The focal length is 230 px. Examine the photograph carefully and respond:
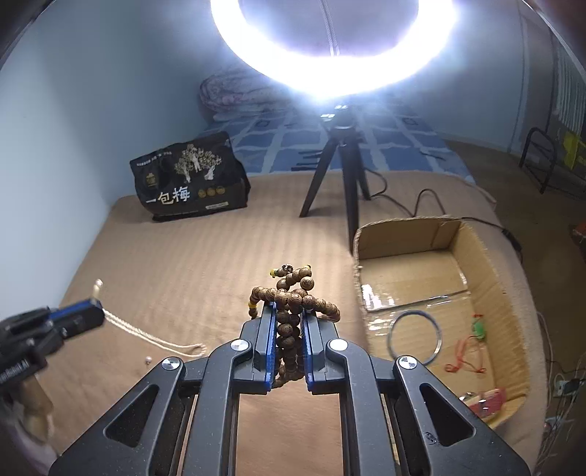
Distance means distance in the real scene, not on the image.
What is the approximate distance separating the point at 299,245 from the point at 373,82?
0.808ft

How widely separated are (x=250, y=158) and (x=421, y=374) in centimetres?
62.1

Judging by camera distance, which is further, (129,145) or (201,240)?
(129,145)

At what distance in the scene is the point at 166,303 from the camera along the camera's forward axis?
0.304 metres

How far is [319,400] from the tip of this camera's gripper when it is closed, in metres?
0.145

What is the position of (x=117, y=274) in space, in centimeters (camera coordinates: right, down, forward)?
(-34.9, 6.4, 36.1)

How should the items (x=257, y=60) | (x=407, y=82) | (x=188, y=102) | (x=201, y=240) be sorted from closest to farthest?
(x=257, y=60), (x=201, y=240), (x=188, y=102), (x=407, y=82)

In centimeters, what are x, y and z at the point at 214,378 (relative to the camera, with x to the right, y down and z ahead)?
(-2.4, 4.3, 6.0)

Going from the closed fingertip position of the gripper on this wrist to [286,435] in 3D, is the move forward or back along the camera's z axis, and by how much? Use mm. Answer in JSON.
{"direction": "forward", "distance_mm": 40}

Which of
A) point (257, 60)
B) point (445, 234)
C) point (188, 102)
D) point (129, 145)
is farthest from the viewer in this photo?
point (188, 102)

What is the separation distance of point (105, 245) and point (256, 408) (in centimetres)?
52.1

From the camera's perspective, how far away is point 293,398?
198mm

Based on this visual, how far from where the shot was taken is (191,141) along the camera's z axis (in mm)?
338

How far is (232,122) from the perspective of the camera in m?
0.895

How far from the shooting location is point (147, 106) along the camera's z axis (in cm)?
58.9

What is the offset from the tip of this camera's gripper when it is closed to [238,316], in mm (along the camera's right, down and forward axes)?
(-65, 58, 146)

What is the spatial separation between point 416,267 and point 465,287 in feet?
0.263

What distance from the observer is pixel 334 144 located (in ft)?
0.867

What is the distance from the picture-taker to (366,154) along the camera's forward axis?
52.0 cm

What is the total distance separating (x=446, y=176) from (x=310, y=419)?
526 mm

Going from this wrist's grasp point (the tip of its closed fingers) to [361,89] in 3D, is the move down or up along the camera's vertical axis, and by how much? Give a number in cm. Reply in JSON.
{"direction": "up", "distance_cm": 20.4}

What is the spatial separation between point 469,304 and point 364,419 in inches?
10.97

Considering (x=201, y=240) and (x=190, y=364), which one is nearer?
(x=190, y=364)

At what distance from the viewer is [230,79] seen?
0.775m

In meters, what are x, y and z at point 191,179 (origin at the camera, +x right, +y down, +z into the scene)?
(-0.182, -0.121, 0.385)

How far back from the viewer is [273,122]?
78.7 centimetres

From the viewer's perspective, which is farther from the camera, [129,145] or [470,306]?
[129,145]
